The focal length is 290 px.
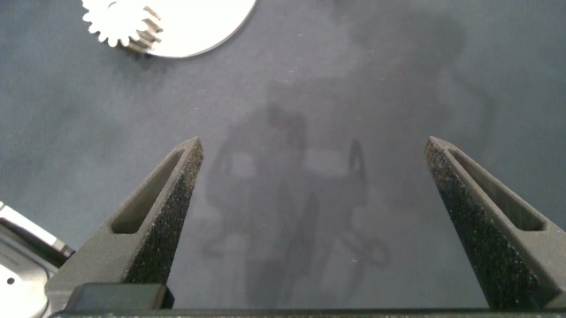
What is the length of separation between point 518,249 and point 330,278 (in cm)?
20.0

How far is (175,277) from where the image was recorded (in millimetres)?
249

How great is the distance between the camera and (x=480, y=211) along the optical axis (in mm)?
86

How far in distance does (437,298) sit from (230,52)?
0.913 ft

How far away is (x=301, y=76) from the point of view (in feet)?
0.750

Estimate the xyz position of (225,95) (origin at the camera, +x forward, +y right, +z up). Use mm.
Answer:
(229, -49, 51)

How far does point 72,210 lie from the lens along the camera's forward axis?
0.239m

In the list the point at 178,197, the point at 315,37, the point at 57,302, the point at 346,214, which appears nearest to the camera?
the point at 57,302

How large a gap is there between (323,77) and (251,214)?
12.7cm

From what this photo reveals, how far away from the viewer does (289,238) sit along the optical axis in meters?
0.247

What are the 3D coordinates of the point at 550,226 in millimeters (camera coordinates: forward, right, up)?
(78, 72, -18)

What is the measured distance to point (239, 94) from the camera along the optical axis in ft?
0.753

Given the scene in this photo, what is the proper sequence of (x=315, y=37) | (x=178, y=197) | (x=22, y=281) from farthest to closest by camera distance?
(x=22, y=281) → (x=315, y=37) → (x=178, y=197)

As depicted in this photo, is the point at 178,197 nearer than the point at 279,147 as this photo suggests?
Yes

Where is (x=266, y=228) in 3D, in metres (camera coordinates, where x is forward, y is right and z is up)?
(0.245, -0.017, -0.059)

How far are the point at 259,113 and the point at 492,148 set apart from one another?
0.197 metres

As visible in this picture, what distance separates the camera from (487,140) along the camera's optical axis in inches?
9.38

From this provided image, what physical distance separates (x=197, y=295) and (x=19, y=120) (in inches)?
8.03

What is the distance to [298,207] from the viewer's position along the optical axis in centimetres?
24.3

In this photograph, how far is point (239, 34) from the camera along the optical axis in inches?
8.78

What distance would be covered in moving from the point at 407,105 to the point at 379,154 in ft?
0.148

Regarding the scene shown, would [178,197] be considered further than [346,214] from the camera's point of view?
No

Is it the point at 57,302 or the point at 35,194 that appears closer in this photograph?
the point at 57,302
